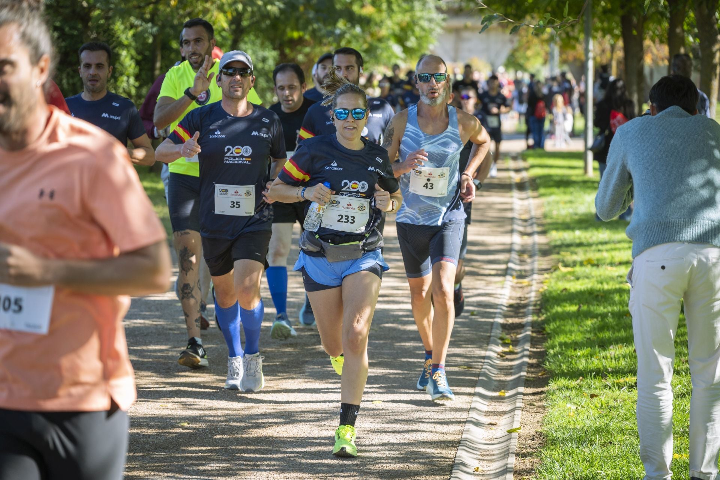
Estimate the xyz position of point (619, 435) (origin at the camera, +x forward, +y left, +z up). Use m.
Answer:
(11.05, -1.55, -1.17)

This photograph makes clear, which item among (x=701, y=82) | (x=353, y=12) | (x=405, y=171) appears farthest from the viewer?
(x=353, y=12)

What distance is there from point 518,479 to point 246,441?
1846 millimetres

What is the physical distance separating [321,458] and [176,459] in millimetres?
855

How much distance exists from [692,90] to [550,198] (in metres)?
26.5

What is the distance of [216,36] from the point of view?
5444cm

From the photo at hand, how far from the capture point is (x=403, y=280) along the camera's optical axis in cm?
2297

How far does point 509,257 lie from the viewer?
25859 millimetres

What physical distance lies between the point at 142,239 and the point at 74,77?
45.4 metres

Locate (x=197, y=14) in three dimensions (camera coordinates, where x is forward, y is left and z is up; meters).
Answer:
(40.53, 3.55, 4.92)

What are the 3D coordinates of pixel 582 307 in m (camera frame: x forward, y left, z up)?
(18.36, -2.21, -0.67)

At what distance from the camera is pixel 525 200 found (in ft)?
124

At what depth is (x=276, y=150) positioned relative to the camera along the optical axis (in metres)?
13.7

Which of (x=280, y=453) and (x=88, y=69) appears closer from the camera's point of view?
(x=280, y=453)

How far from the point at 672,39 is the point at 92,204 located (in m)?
24.1

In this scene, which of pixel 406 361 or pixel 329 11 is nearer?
pixel 406 361

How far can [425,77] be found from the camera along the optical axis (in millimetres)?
13422

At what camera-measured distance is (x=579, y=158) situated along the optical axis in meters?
52.2

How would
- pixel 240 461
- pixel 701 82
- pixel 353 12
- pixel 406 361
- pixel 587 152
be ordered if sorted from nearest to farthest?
pixel 240 461, pixel 406 361, pixel 701 82, pixel 587 152, pixel 353 12

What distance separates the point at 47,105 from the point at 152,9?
35.7m

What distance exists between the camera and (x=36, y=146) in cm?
513

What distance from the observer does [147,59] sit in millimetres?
56187
